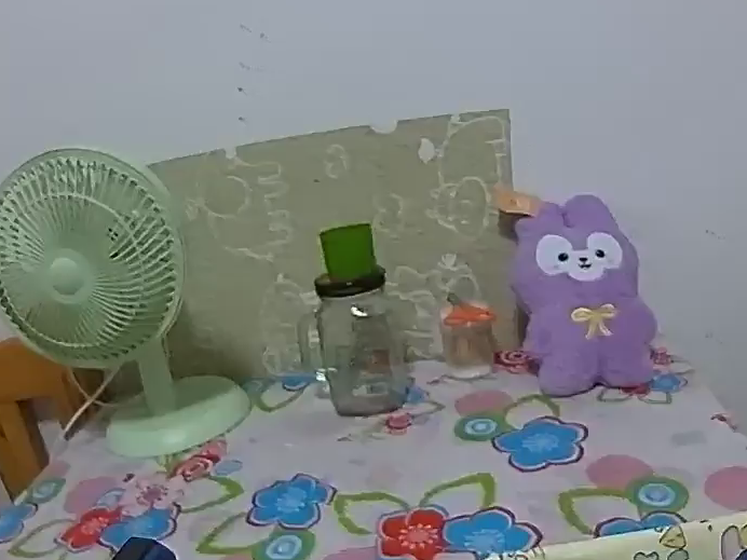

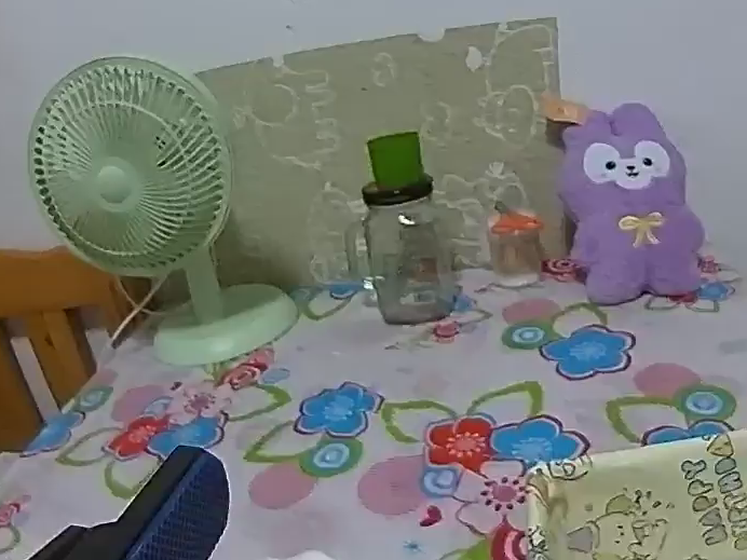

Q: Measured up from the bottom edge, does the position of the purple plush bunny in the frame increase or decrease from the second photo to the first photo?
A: decrease
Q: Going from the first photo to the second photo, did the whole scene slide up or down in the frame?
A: up
